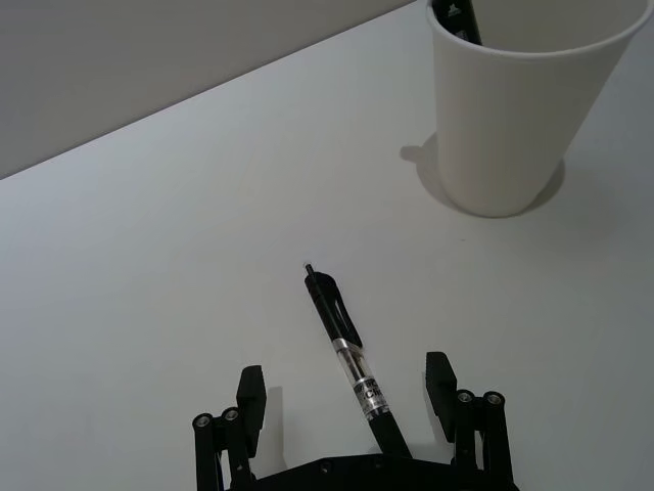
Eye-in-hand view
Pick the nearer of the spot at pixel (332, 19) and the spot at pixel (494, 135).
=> the spot at pixel (494, 135)
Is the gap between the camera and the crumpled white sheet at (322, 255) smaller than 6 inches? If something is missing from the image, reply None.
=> None
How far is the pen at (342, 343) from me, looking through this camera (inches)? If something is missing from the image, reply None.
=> 8 inches
